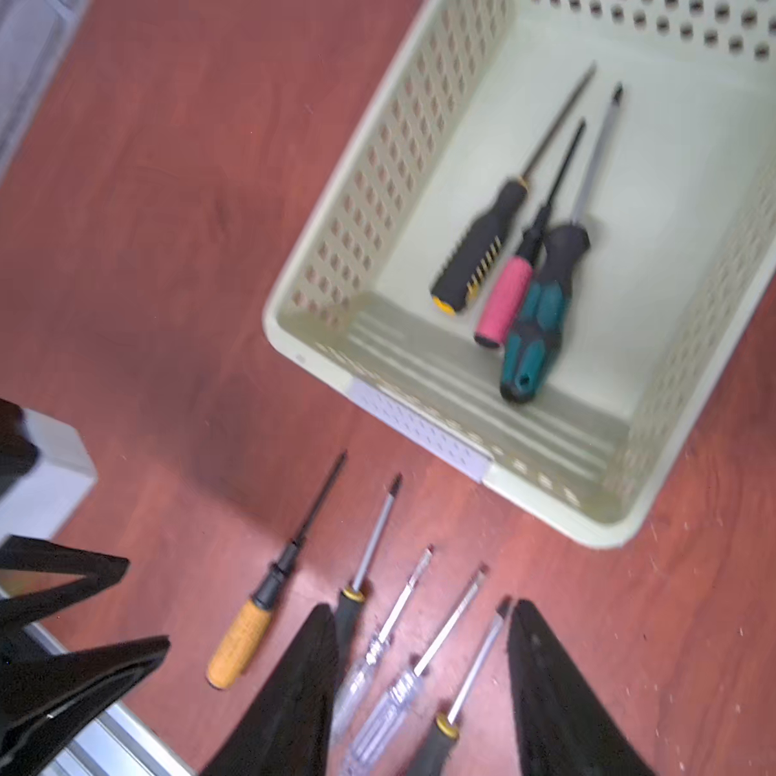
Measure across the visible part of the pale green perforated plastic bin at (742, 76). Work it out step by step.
Real size ~ 21.6 cm
Edge pixels: (381, 83), (765, 286)
Apparent size = sqrt((765 - 381)**2 + (286 - 83)**2) = 434 px
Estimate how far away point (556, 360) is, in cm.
27.6
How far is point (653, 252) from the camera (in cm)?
27.4
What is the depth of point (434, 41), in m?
0.259
